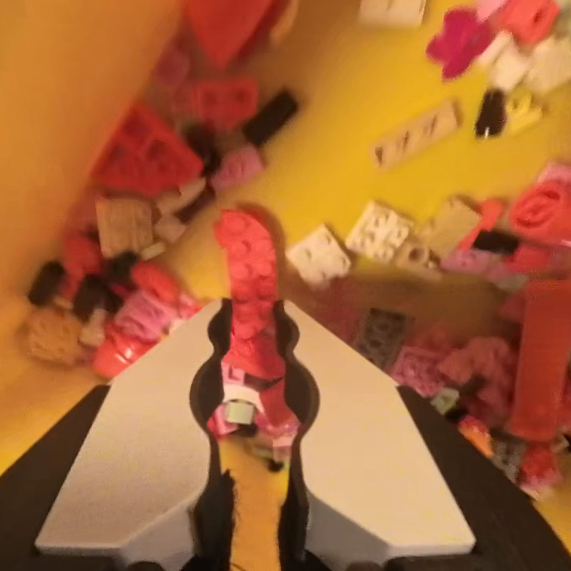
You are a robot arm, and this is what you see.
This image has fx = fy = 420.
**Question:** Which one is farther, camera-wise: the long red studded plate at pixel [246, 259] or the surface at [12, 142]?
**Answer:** the long red studded plate at pixel [246, 259]

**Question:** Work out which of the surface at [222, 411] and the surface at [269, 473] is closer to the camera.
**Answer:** the surface at [222, 411]

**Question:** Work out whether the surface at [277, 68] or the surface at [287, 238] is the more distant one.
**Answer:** the surface at [287, 238]

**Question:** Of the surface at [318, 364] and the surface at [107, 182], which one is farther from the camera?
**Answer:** the surface at [107, 182]

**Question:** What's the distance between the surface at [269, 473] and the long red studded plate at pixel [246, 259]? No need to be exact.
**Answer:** about 4 inches

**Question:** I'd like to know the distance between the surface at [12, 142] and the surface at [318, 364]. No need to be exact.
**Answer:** about 3 inches

